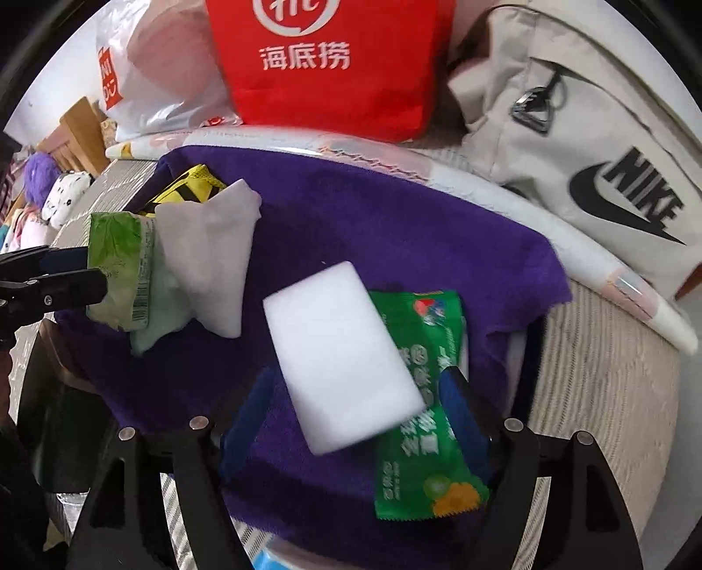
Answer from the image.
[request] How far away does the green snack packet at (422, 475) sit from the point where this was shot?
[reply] Approximately 10.1 cm.
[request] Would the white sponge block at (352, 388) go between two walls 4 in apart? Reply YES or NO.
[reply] YES.
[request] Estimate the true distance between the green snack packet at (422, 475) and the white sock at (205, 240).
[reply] Approximately 16.5 cm.
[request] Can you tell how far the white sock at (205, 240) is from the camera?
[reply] Approximately 13.3 cm.
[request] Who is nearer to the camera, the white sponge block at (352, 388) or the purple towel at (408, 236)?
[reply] The white sponge block.
